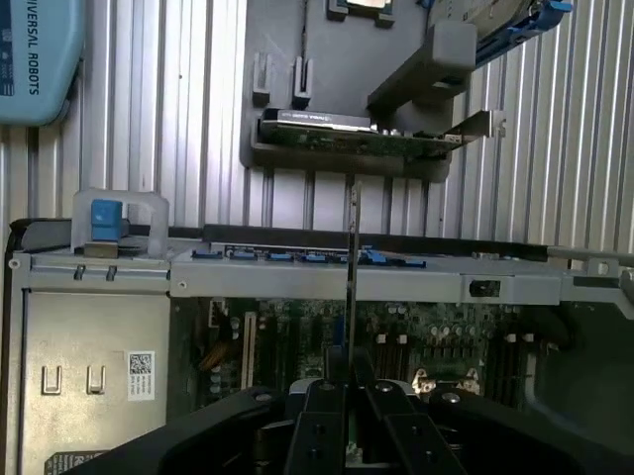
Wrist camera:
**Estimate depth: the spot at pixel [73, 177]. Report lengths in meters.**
0.333 meters.

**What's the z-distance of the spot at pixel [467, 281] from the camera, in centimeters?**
22.0 centimeters.

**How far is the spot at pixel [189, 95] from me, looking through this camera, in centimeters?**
34.9 centimeters.

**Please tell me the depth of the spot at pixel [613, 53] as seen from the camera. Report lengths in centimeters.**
43.1 centimeters.

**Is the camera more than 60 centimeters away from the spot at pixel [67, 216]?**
No.

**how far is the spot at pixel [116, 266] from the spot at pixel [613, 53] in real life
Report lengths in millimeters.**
541 millimeters.

